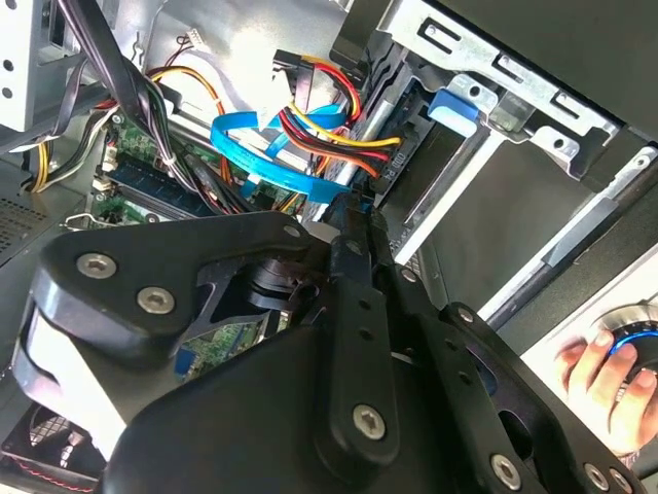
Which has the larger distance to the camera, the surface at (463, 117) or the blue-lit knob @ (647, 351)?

The blue-lit knob @ (647, 351)

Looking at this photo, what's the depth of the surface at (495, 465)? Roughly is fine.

About 64 mm

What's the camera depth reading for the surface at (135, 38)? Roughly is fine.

About 222 mm

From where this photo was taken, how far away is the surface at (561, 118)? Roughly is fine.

About 125 mm

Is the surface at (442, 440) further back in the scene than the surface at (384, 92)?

No

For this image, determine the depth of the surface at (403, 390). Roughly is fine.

About 83 mm

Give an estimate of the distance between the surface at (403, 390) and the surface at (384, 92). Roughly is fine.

About 126 mm

